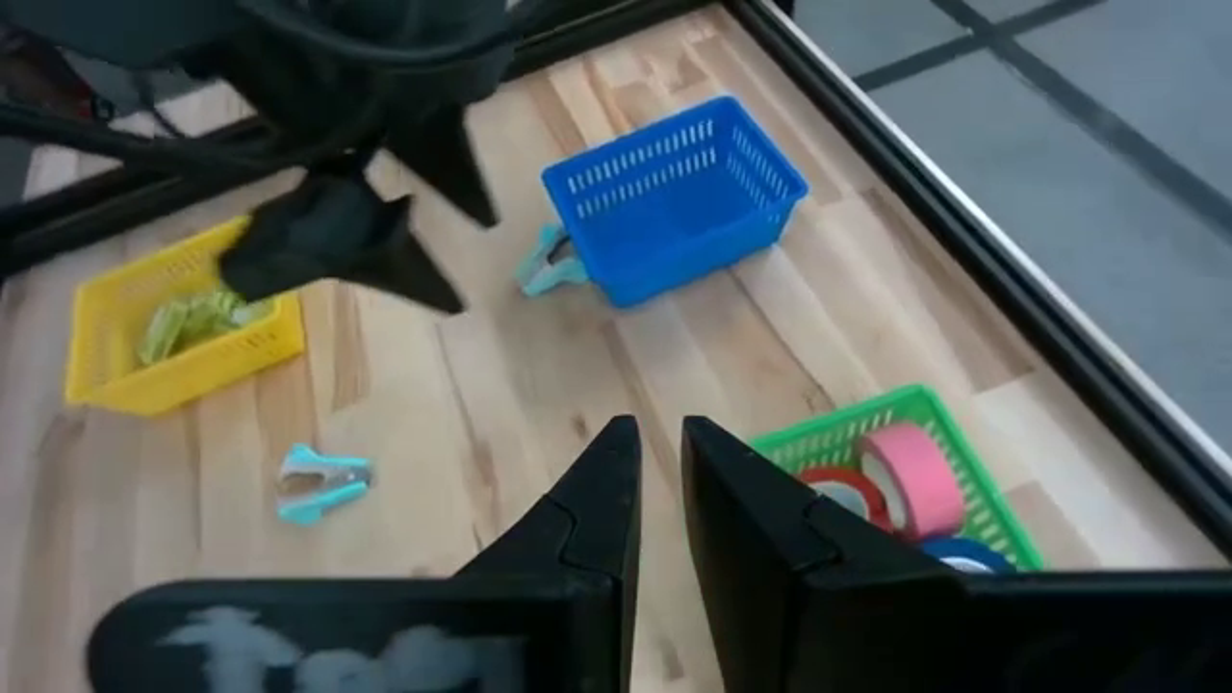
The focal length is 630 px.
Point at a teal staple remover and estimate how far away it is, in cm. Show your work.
Position in the image: (339, 474)
Opposite edges: (315, 522), (330, 456)
Apparent span = sqrt((330 - 315)^2 + (522 - 456)^2) = 68 px
Real span: about 4.2 cm
Depth = focal length * real span / apparent span = 630 * 4.2 / 68 = 38.9 cm
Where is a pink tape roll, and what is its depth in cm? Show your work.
Position in the image: (905, 464)
Opposite edges: (885, 497), (948, 463)
Apparent span = sqrt((948 - 885)^2 + (497 - 463)^2) = 72 px
Real span: about 3.3 cm
Depth = focal length * real span / apparent span = 630 * 3.3 / 72 = 28.9 cm
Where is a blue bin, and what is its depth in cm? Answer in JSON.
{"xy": [674, 201], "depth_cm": 49.2}
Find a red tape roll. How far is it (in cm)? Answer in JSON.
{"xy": [853, 484], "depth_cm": 32.6}
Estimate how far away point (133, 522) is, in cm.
42.2
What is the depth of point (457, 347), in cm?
45.5
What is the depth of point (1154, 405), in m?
0.347
